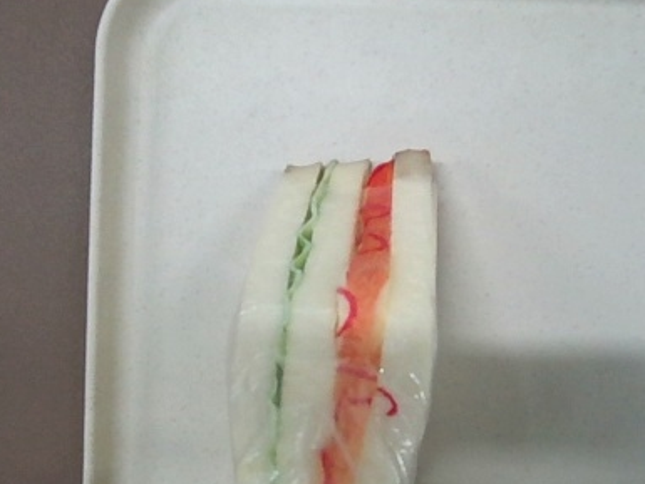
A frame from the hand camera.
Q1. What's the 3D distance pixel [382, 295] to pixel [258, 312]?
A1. My estimate is 1.1 in.

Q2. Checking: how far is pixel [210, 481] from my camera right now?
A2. 8.6 in, roughly.

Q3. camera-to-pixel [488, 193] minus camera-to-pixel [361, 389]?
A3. 2.7 in more distance.

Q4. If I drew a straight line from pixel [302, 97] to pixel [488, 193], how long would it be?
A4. I'd say 2.6 in.

